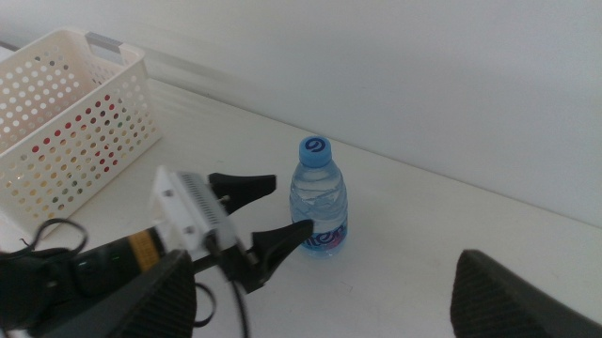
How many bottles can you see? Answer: I can see one bottle.
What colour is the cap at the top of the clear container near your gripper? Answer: Blue
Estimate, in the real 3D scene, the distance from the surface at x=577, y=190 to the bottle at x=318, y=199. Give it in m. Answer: About 0.319 metres
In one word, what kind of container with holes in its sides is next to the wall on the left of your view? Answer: Basket
